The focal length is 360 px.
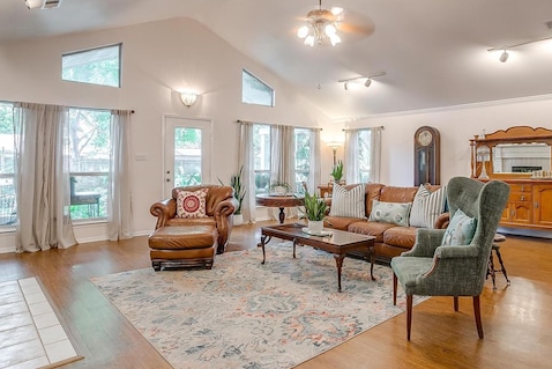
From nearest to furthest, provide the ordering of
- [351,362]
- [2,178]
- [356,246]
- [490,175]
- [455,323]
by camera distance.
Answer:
[351,362] < [455,323] < [356,246] < [2,178] < [490,175]

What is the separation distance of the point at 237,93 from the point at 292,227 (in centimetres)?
369

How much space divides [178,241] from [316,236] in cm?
152

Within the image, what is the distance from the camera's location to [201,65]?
262 inches

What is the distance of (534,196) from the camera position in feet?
17.5

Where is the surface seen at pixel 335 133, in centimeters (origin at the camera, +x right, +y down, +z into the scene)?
(149, -126, 869)

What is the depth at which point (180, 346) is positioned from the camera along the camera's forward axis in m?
2.44

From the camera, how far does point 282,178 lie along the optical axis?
7772mm

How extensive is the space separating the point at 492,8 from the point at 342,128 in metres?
4.73

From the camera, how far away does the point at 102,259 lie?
468 cm

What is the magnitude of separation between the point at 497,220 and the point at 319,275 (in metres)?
1.95

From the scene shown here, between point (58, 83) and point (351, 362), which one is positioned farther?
point (58, 83)

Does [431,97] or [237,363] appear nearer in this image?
[237,363]

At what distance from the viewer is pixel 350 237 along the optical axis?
3.72m

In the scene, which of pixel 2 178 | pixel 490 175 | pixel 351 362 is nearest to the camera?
pixel 351 362

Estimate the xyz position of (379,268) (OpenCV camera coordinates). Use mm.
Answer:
(1205, 975, 4068)

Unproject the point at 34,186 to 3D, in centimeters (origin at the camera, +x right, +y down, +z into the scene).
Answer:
(-330, 3, 517)

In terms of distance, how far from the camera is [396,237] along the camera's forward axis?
395 centimetres

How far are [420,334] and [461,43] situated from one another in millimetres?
4133

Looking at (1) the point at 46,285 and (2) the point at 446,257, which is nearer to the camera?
(2) the point at 446,257

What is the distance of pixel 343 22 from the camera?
500 centimetres

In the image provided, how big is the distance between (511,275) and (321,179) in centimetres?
521

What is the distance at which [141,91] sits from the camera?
6.08m
